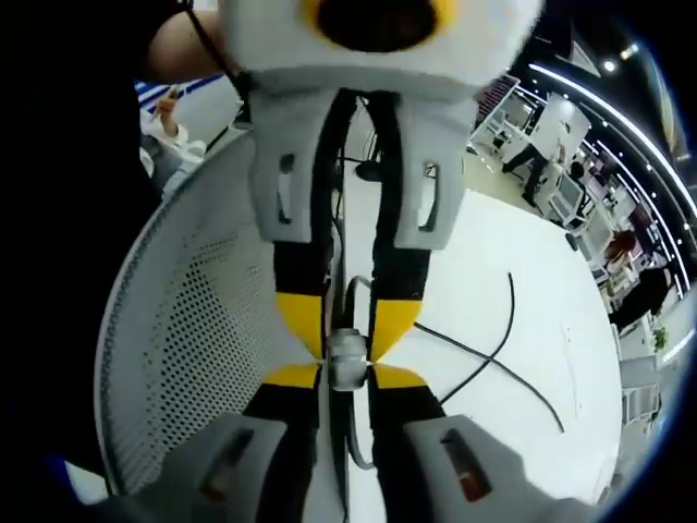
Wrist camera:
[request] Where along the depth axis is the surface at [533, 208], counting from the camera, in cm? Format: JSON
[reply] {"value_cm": 254.9}
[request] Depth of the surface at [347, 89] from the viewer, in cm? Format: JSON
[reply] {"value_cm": 6.5}
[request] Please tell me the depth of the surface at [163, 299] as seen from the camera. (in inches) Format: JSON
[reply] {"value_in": 3.5}
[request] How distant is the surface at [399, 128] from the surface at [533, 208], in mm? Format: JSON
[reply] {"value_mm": 3788}
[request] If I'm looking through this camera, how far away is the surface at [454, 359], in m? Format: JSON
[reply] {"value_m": 0.303}
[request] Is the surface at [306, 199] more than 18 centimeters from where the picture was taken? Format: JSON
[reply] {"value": false}
